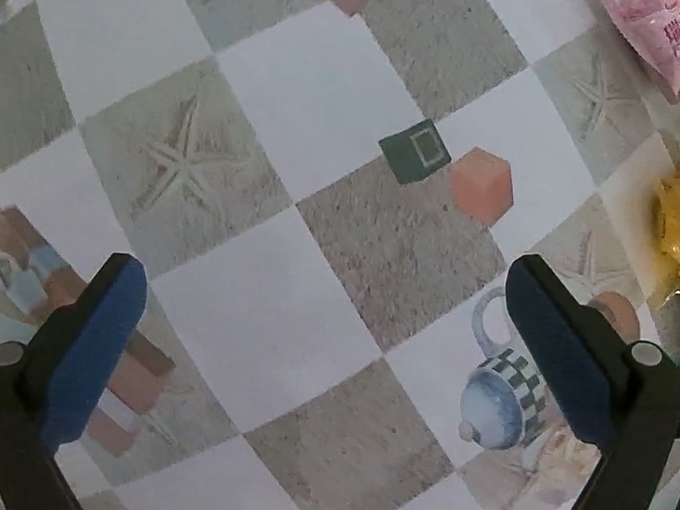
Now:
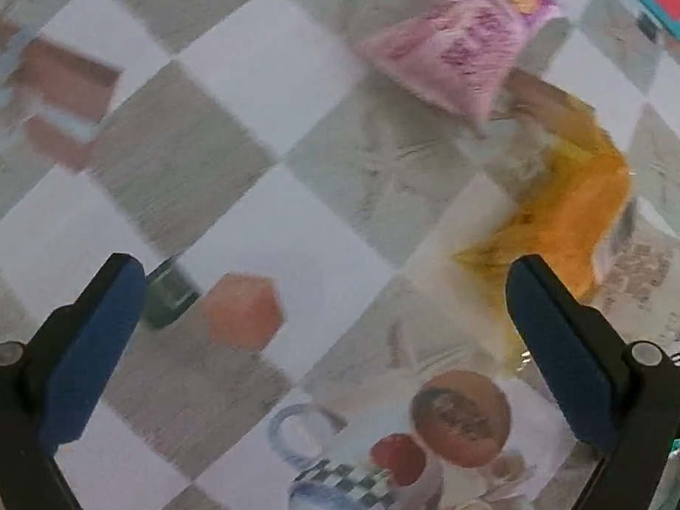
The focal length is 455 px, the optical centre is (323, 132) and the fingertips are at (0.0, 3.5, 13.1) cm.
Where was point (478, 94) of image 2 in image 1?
[679, 69]
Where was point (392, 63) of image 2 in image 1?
[622, 21]
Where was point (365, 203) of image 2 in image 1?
[584, 124]
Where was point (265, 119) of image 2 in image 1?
[521, 28]
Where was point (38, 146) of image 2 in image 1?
out of view
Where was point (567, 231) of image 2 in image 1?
out of view
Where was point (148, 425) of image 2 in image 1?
[361, 283]
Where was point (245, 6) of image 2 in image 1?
out of view
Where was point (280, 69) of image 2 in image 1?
out of view
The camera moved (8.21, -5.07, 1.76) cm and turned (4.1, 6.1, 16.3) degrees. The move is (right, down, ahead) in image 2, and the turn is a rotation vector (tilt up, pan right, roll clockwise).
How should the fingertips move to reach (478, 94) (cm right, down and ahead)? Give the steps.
In image 1: (679, 69)
Lens distortion: too large to triangulate
Depth by eye ≈ 18.1 cm
Right of the camera ≈ 6.5 cm
Down from the camera ≈ -1.6 cm
Offset = (right, down, depth) - fingertips = (6.5, -1.6, 18.1) - (0.0, 3.5, 13.1) = (6.5, -5.1, 5.0) cm
Between the fingers? no
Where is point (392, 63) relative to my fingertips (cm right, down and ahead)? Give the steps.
In image 1: (622, 21)
Lens distortion: too large to triangulate
Depth by eye ≈ 19.0 cm
Right of the camera = (x - centre x) × depth / focal length = (392 - 323) × 19.0 / 455 = 2.9 cm
Down from the camera = (y - centre y) × depth / focal length = (63 - 132) × 19.0 / 455 = -2.9 cm
Offset = (right, down, depth) - fingertips = (2.9, -2.9, 19.0) - (0.0, 3.5, 13.1) = (2.9, -6.4, 5.9) cm
Between the fingers? no
